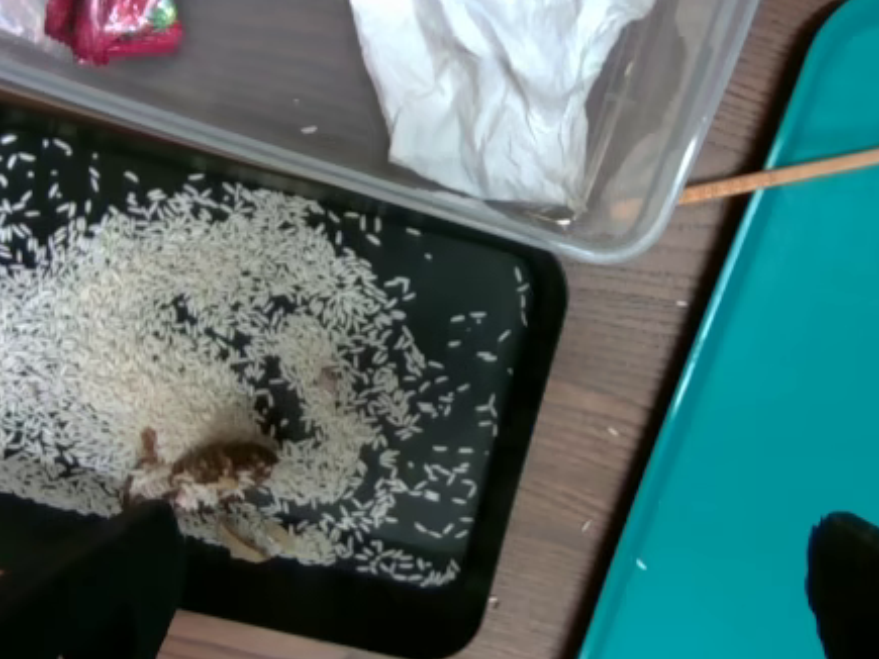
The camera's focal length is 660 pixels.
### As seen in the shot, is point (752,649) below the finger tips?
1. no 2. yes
2

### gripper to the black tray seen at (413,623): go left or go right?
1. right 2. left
2

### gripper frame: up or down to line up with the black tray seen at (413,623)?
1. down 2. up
1

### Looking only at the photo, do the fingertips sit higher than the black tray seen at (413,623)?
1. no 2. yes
2

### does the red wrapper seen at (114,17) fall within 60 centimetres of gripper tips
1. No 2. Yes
2

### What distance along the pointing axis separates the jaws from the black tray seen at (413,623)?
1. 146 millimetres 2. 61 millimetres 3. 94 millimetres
1

